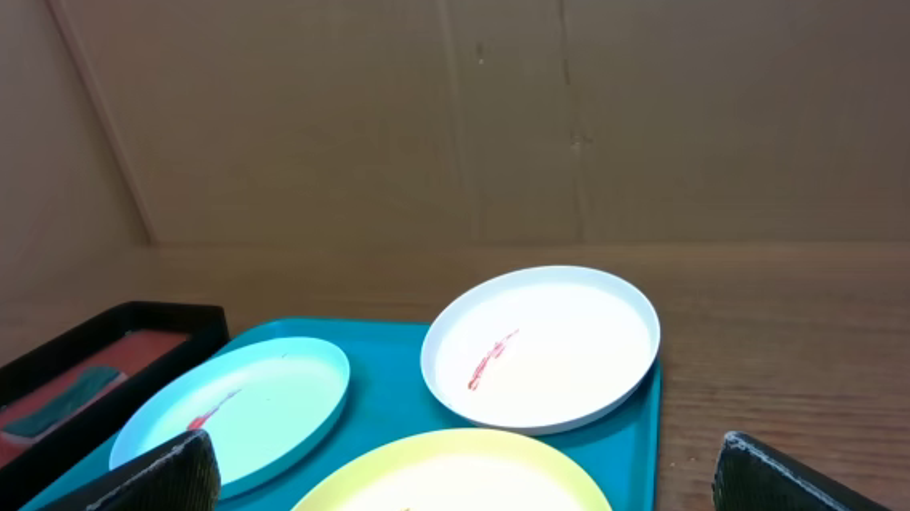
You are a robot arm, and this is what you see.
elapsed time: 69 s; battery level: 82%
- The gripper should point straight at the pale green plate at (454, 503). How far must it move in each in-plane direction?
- left: 6 millimeters, down: 182 millimeters
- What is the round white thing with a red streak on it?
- It is a white plate with a red mark on it.
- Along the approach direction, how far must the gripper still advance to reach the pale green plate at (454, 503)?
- about 149 millimeters
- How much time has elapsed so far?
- 69 seconds
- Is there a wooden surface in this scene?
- Yes, there is a brown wooden surface.
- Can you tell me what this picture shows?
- Three plates in white, pale turquoise and yellow sit on or over a blue-green tray on a wooden surface, with a black-rimmed box holding a cloth-like item to the left and dark gripper fingers at the bottom edge.
